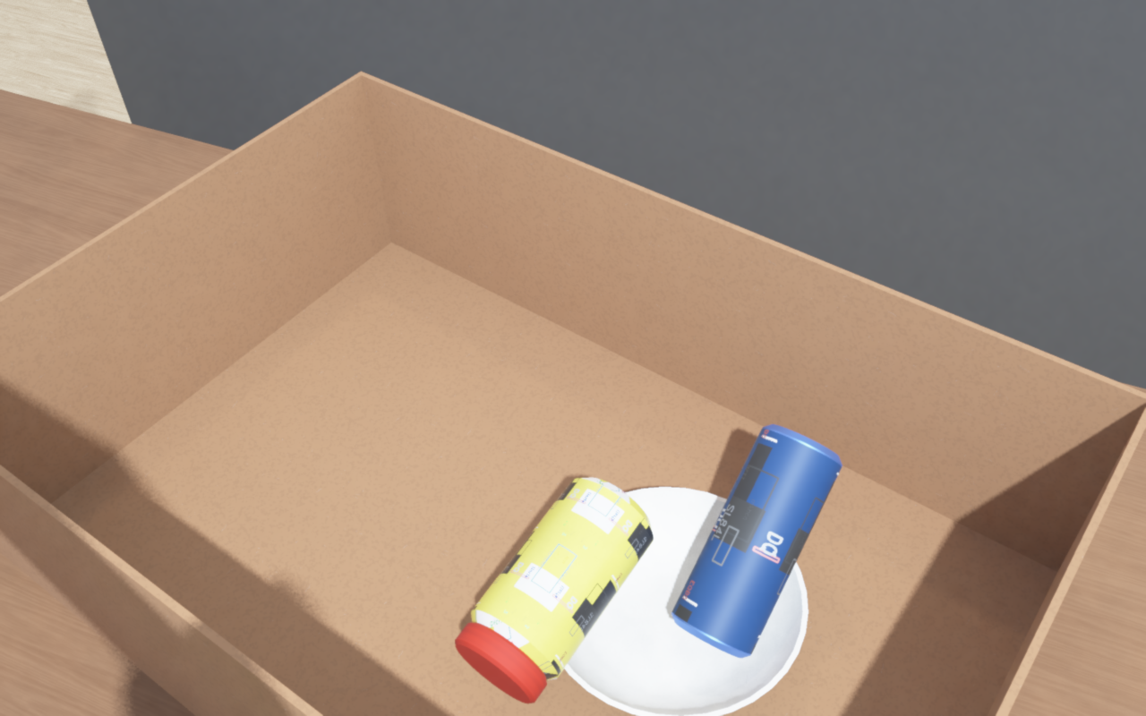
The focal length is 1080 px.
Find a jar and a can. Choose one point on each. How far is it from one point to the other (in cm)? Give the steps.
Jar: at (555, 588), depth ≈ 59.4 cm
Can: at (756, 541), depth ≈ 63.1 cm
Gap across the image ≈ 11.8 cm
Depth gap = 63.1 - 59.4 = 3.7 cm
Total distance = √(gap across the image² + depth gap²) = √(11.8² + 3.7²) = 12.4 cm
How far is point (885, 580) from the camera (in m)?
0.706
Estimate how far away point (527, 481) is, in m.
0.769
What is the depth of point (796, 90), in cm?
106.7
